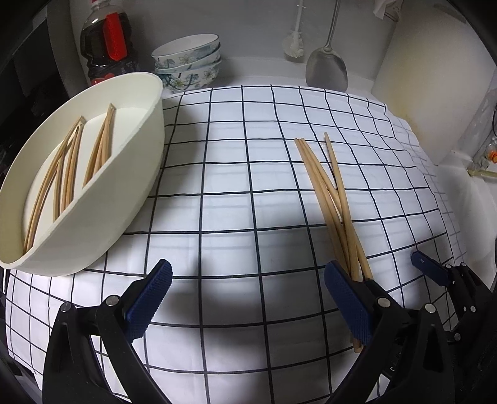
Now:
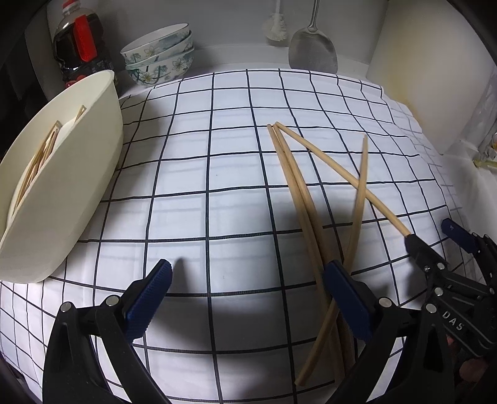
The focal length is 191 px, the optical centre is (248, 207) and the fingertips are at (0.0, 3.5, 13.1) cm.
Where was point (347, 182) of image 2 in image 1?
[357, 189]
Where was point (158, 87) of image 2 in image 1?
[189, 93]
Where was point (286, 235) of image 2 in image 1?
[316, 228]
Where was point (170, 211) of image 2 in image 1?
[219, 207]
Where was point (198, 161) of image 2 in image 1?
[239, 166]
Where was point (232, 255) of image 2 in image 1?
[275, 243]
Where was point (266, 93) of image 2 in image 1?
[290, 108]
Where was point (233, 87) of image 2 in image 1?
[261, 101]
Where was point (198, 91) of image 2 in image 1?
[229, 102]
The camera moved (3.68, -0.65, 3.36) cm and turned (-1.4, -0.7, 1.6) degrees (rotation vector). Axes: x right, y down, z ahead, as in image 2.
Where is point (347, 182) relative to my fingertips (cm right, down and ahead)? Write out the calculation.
Match in image 1: (357, 189)
Lens distortion: too large to triangulate
Depth by eye ~ 15.6 cm
Right of the camera ~ 9.0 cm
Down from the camera ~ -2.3 cm
Offset = (right, down, depth) - fingertips = (9.0, -2.3, 15.6) - (0.0, 3.5, 13.1) = (9.0, -5.8, 2.5) cm
Would closing now pinch that exact spot? no
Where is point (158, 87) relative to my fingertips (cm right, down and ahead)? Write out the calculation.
Match in image 1: (189, 93)
Lens distortion: too large to triangulate
Depth by eye ~ 21.9 cm
Right of the camera ~ -13.4 cm
Down from the camera ~ -17.9 cm
Offset = (right, down, depth) - fingertips = (-13.4, -17.9, 21.9) - (0.0, 3.5, 13.1) = (-13.4, -21.4, 8.8) cm
Would closing now pinch that exact spot? no
